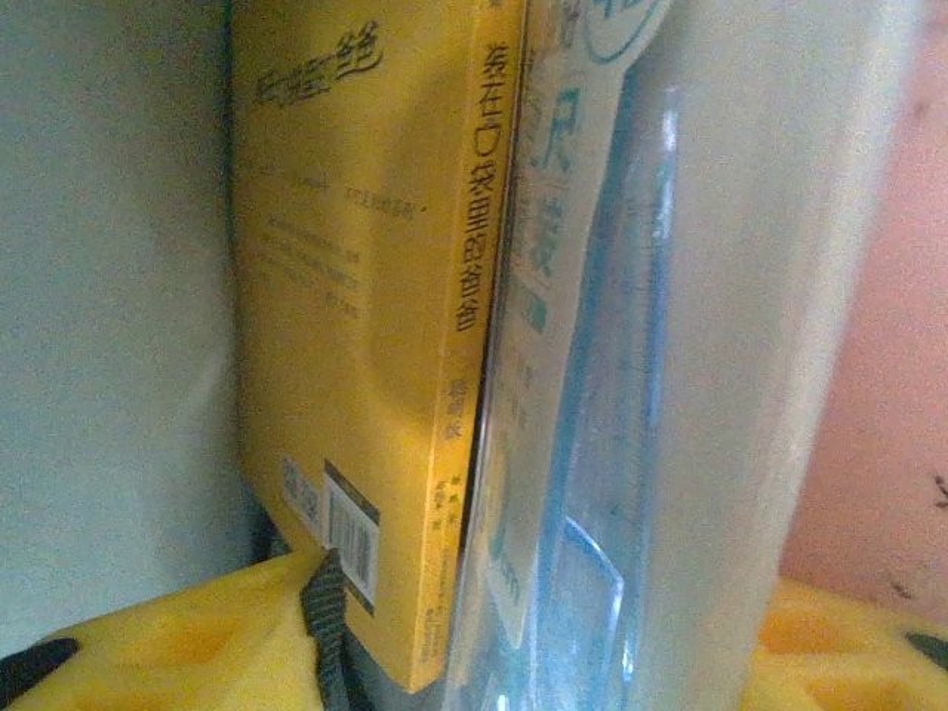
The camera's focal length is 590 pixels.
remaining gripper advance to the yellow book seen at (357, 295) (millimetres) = 76
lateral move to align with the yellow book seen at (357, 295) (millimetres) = 33 to the left
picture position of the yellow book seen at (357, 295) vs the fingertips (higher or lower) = higher
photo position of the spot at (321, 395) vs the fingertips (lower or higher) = higher
